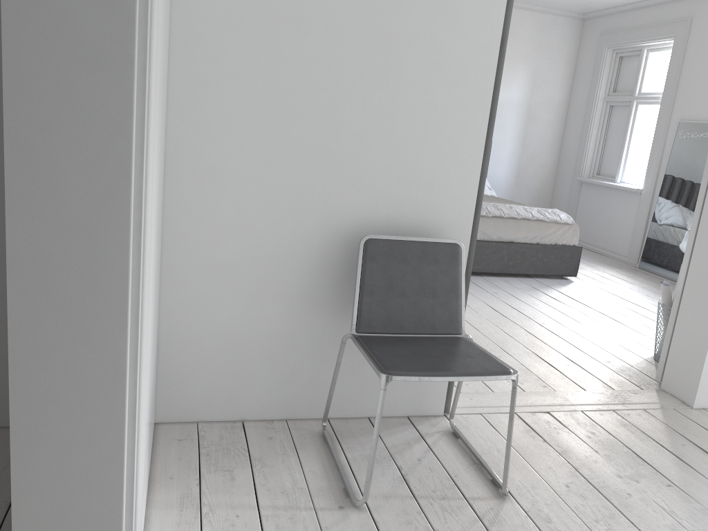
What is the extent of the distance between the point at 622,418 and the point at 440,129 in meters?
1.60

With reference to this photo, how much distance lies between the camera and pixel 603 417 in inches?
111

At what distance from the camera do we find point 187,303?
7.41ft

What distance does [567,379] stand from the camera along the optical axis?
3222 millimetres

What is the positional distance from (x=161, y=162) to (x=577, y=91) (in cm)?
708

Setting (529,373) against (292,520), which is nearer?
(292,520)

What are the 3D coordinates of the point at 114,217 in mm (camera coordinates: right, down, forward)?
(-447, -86, 1143)

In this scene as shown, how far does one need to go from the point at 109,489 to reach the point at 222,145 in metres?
1.25

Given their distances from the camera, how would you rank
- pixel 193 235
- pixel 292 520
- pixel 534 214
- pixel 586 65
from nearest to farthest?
pixel 292 520
pixel 193 235
pixel 534 214
pixel 586 65

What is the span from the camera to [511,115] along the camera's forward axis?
25.5ft

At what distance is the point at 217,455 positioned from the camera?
217 cm

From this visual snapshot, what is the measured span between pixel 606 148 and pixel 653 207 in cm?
128

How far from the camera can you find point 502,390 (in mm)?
2999

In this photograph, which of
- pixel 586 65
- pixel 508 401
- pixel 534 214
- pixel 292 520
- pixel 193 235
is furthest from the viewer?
pixel 586 65

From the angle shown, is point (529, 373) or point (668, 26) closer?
point (529, 373)

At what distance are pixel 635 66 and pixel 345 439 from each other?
251 inches

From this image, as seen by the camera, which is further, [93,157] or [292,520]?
[292,520]

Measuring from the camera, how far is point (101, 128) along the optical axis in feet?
3.61

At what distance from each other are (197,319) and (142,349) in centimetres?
103

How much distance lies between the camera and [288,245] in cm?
230

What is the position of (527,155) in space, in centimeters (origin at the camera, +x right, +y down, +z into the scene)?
(225, -140, 797)

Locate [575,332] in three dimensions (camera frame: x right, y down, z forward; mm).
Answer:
(1467, 456, 4059)

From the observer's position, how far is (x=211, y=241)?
7.30ft
